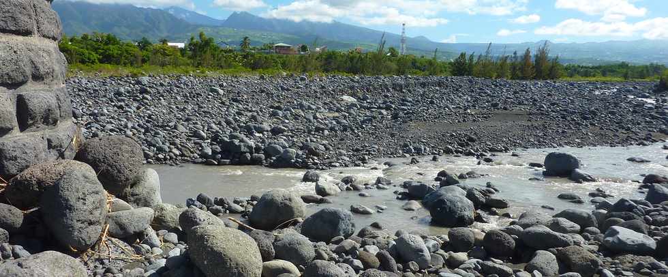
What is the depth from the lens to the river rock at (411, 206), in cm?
848.4
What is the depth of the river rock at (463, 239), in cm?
617.6
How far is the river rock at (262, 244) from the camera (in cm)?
501.6
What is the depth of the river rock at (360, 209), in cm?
804.7
